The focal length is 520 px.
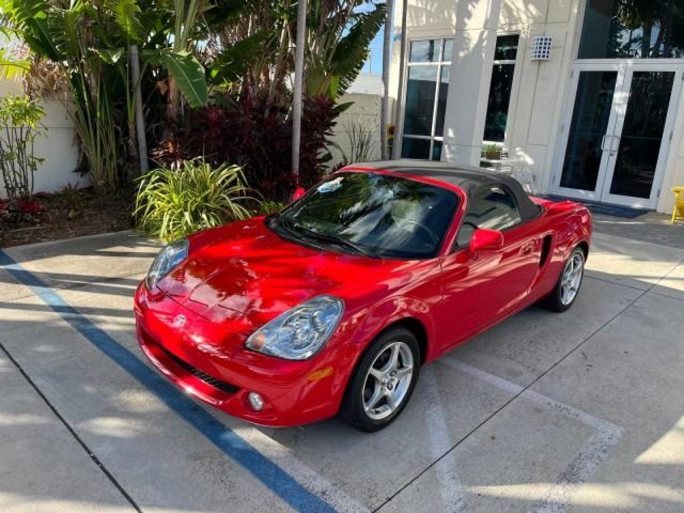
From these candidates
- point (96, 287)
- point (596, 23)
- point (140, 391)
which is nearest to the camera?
point (140, 391)

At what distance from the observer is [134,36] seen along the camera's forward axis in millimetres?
6812

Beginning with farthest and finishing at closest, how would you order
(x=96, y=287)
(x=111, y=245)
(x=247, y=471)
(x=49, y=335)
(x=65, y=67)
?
(x=65, y=67), (x=111, y=245), (x=96, y=287), (x=49, y=335), (x=247, y=471)

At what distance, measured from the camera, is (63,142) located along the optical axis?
8148 millimetres

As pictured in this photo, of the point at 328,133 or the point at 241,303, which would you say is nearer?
the point at 241,303

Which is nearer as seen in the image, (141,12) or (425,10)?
(141,12)

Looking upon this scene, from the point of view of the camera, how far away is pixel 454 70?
31.0 feet

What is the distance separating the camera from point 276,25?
898 centimetres

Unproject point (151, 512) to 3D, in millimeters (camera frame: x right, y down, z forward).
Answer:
(-879, 1179, 2418)

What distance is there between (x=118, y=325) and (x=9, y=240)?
9.49 ft

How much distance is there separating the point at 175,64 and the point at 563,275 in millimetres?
5063

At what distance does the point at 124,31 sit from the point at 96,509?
645 centimetres

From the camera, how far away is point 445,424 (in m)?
3.22

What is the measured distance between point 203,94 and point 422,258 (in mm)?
4183

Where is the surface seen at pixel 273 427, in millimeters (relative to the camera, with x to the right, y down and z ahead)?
(-383, 955, 2926)

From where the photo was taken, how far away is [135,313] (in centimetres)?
335

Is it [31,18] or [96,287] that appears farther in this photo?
[31,18]

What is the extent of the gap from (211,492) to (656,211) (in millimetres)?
9973

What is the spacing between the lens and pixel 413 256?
10.9ft

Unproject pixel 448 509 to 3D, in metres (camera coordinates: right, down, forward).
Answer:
(0.52, 1.23, 2.54)

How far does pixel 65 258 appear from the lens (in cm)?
565

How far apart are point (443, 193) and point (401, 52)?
23.7 feet

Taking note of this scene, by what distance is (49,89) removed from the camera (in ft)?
25.3
